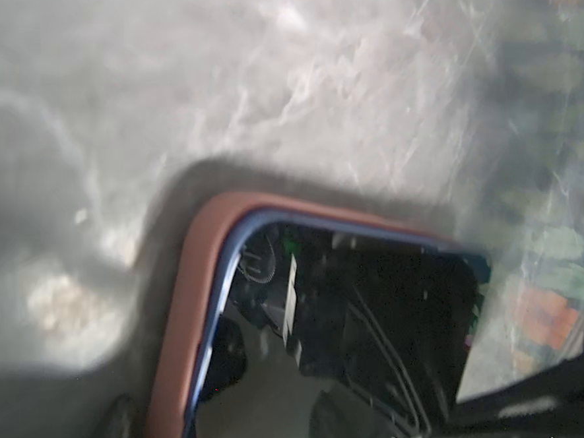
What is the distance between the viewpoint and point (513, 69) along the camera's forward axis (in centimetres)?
21.9

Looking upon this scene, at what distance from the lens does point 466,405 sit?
0.611 ft

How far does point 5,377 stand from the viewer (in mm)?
74

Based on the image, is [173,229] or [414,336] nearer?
[173,229]

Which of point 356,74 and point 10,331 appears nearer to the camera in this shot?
point 10,331

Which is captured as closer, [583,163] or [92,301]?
[92,301]

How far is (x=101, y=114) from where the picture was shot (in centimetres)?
7.4

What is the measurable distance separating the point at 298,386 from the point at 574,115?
0.294 metres

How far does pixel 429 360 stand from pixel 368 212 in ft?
0.183

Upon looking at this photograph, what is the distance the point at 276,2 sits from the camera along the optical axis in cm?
9.9

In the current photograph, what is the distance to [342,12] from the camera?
0.118m

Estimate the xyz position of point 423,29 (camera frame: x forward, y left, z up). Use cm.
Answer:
(15.1, -4.3, 6.0)

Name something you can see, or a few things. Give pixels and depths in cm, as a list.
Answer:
- phone case (177, 318): 9.3 cm

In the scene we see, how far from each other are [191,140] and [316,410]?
0.188 ft

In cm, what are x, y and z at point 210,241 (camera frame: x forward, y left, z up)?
(9.0, 1.7, -0.4)

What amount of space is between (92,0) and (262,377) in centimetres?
8.1

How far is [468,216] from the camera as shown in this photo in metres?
0.218

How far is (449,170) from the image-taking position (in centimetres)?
19.1
